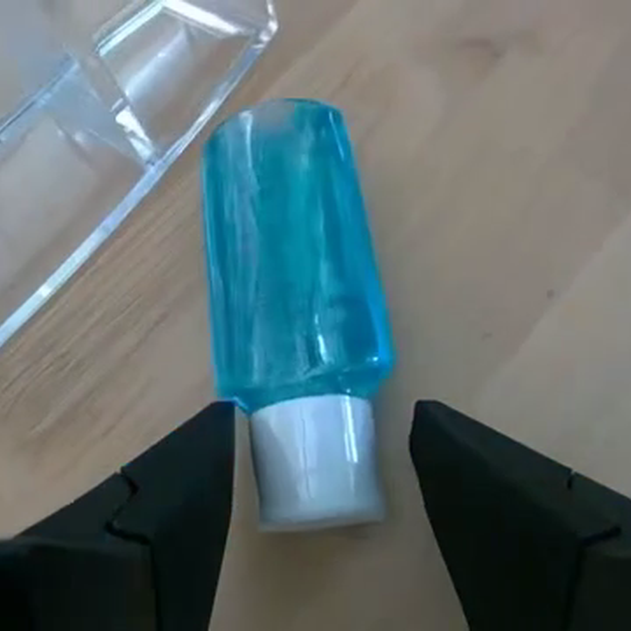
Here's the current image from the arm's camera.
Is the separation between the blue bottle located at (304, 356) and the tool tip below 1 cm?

nope

